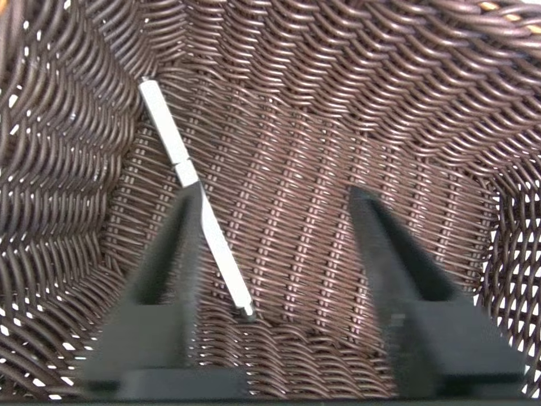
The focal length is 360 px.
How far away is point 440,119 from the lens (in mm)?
203

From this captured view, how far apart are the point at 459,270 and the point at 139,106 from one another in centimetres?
22.2

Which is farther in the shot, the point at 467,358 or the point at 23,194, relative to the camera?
the point at 23,194

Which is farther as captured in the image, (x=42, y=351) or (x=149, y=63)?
(x=149, y=63)

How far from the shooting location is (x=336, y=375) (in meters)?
0.19

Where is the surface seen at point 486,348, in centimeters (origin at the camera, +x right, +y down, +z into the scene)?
(4.5, 3.0, 7.8)

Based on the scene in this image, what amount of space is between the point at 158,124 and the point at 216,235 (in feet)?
0.23

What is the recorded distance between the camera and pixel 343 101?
209 millimetres

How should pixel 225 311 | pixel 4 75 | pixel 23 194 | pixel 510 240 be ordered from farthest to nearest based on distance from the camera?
pixel 510 240, pixel 225 311, pixel 23 194, pixel 4 75

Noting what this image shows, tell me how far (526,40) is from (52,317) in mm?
216

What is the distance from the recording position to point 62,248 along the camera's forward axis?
0.16m

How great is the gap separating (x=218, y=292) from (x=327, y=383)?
7.4 cm

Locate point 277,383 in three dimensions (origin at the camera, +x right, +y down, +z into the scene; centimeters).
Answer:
(0.3, 8.0, 16.1)

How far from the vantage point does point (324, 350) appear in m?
0.21

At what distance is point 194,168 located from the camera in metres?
0.20

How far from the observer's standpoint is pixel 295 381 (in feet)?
0.56

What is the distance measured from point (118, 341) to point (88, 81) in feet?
0.39

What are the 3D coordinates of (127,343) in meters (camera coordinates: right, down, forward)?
(-0.030, 0.030, 0.075)

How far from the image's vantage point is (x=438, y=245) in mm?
239

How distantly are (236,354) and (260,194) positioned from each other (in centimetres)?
8.8

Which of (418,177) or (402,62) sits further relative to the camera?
(418,177)

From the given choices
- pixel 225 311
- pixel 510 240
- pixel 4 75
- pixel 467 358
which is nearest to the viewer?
pixel 467 358

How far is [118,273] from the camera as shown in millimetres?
191
